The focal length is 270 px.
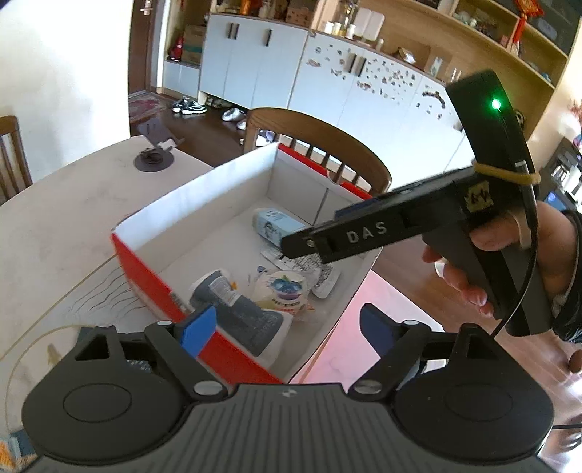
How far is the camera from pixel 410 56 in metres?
1.34

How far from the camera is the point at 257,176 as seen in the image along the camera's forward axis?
0.40m

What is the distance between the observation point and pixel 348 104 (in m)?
1.63

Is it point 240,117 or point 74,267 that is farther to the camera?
point 240,117

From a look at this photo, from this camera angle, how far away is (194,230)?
332 millimetres

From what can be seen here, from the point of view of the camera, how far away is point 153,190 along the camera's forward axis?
1.341 feet

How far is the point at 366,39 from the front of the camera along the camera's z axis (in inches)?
58.66

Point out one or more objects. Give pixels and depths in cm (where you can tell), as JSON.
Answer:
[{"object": "dark phone stand", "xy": [154, 160], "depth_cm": 45.8}, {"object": "clear printed wrapper", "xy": [319, 269]}, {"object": "blueberry snack packet", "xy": [283, 291], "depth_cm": 28.6}, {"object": "light blue carton", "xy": [276, 226], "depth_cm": 35.8}, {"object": "grey pouch", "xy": [236, 309], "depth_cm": 24.0}]

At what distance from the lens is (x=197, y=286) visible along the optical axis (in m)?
0.25

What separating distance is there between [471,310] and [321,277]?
158.9 cm

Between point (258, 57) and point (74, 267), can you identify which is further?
point (258, 57)

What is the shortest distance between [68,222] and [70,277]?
0.352 feet

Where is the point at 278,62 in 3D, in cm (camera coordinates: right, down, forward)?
(-7.4, -131.3, 167.1)

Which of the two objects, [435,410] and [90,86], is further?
[90,86]

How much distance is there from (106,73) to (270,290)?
117.2cm

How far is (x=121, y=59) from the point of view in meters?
0.79

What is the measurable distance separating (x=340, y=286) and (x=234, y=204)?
0.19 metres

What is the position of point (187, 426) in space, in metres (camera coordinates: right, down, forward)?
(-0.021, 0.038, 0.044)
